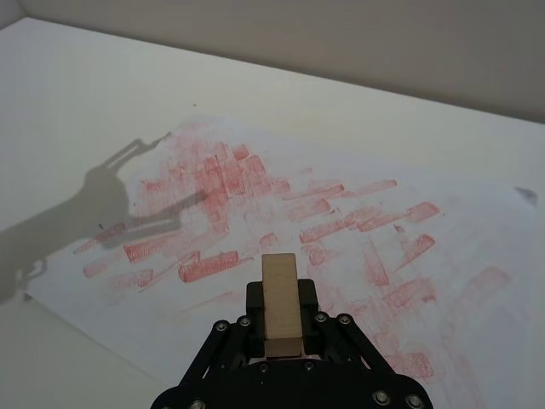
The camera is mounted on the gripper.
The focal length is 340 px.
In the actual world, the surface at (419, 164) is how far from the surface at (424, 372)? ~15.1 cm
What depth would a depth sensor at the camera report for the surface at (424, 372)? ~17.3 cm
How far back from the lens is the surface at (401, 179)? ~25.2 cm
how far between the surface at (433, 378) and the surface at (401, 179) ~13.6 cm
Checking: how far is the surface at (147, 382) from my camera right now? ~18.7 cm
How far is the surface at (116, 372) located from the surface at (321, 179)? ~18.8 cm
